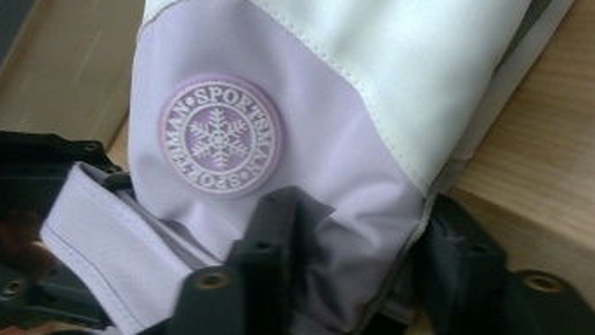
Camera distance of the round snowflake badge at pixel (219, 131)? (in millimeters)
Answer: approximately 88 millimeters
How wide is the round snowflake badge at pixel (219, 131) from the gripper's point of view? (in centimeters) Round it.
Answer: approximately 3 centimeters
